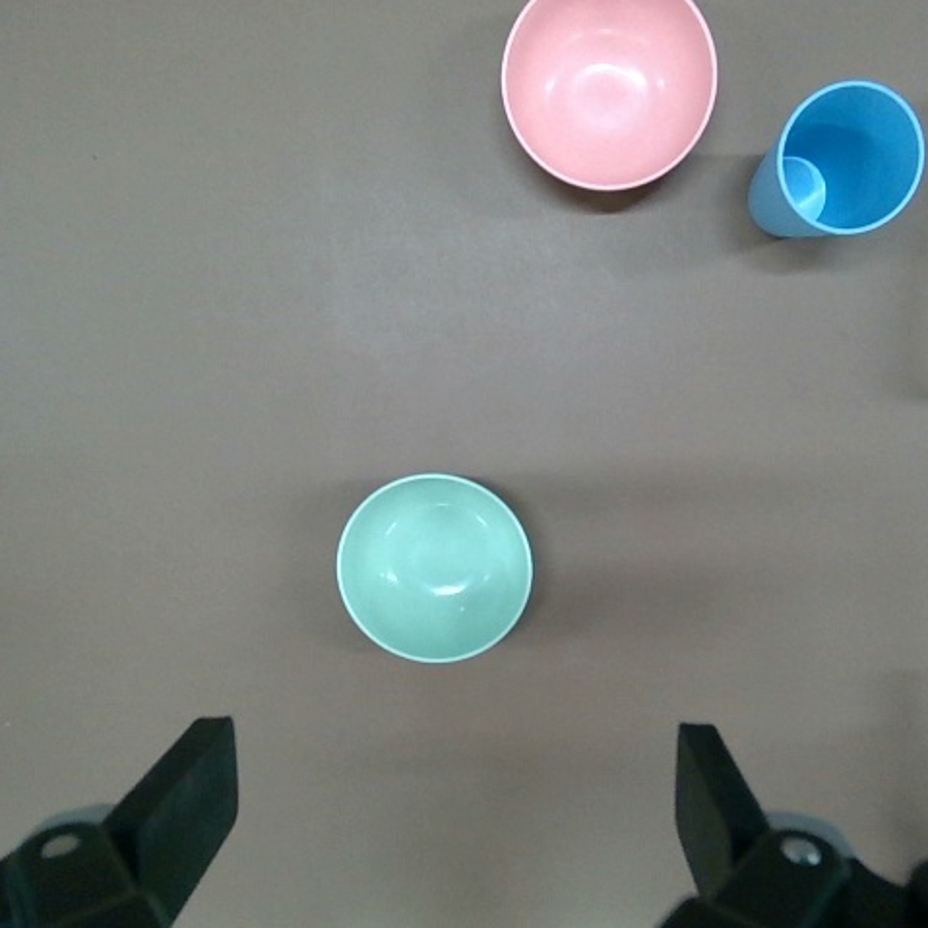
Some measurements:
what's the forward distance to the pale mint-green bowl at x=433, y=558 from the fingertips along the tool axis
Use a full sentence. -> Ignoring sideways offset, the pale mint-green bowl at x=433, y=558 is ahead of the fingertips along the gripper's axis by 39.4cm.
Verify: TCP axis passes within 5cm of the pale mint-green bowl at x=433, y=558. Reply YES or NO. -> NO.
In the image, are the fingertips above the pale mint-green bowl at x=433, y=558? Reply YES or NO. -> NO.
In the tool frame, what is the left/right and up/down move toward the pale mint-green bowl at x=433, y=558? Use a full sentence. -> Aligning the claw with the pale mint-green bowl at x=433, y=558 in the gripper's frame takes 4.5cm left and 5.5cm down.
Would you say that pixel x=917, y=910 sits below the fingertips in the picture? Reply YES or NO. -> YES.
